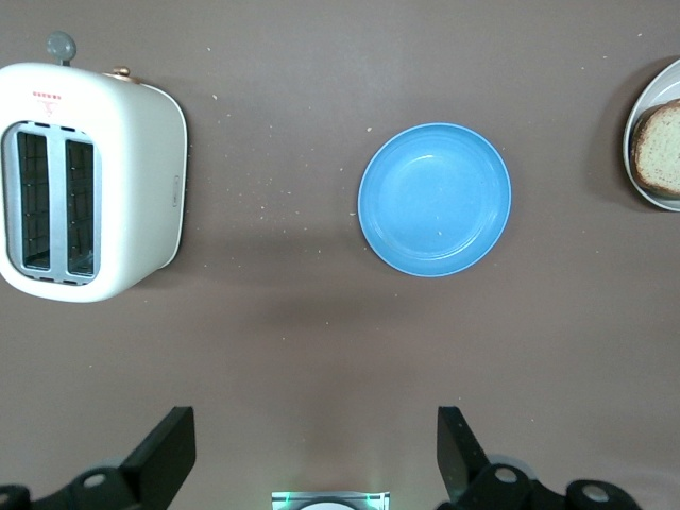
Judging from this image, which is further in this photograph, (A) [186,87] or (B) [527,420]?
(B) [527,420]

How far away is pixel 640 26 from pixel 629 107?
0.094 m

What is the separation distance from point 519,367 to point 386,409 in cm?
21.3

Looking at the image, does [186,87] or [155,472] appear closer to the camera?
[155,472]

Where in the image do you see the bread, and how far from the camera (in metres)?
(659, 146), 0.499 metres

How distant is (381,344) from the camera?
60.8cm

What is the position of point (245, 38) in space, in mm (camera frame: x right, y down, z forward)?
(-118, -267, 494)

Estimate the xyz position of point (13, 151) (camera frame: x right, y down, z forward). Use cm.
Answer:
(-30.0, -9.8, 37.1)

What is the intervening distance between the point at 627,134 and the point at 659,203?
10.5cm

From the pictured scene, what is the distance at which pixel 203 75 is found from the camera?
0.504 metres

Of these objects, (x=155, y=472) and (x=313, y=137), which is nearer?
(x=155, y=472)

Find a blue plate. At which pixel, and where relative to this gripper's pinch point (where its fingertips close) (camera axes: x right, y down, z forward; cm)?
(435, 199), offset (13.2, -14.2, 38.2)

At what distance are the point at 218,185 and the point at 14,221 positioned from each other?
0.221 meters

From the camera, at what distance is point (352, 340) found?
0.605 m

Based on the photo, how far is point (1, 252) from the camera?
1.279 ft

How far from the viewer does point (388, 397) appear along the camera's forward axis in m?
0.633

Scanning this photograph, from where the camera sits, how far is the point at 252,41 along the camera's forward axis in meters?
0.495

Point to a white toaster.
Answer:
(90,181)

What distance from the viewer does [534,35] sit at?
50.1 cm

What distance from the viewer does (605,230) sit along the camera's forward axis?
56.9 cm
